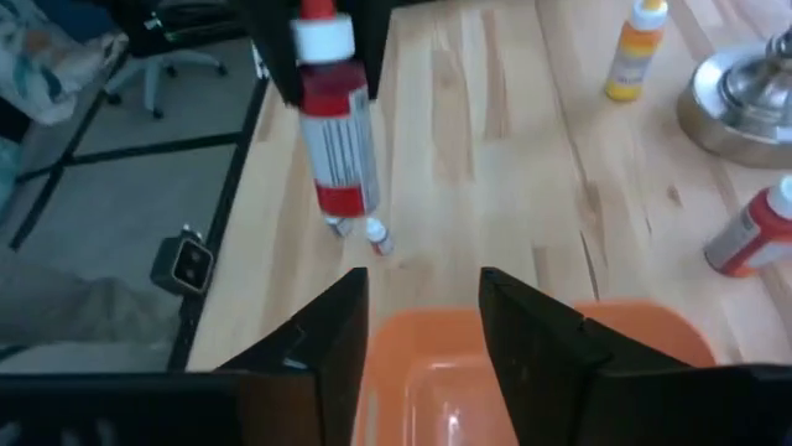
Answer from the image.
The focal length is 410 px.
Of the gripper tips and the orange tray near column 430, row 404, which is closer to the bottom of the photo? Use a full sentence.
The orange tray near column 430, row 404 is nearer the bottom of the photo than the gripper tips.
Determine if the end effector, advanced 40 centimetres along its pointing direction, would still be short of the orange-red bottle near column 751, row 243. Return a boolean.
false
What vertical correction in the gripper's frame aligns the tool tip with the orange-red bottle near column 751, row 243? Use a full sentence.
The TCP, moving up or down in the end effector's frame to center on the orange-red bottle near column 751, row 243, needs to go 5.5 centimetres down.
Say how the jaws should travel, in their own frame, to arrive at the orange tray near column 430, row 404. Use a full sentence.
In the end effector's own frame, reaching the orange tray near column 430, row 404 takes a move of 1.7 centimetres right, 18.4 centimetres down and 14.4 centimetres forward.
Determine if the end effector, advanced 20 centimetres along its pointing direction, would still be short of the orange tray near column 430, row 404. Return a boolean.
false
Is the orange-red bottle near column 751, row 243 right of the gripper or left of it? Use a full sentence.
In this image, the orange-red bottle near column 751, row 243 sits on the gripper's right.
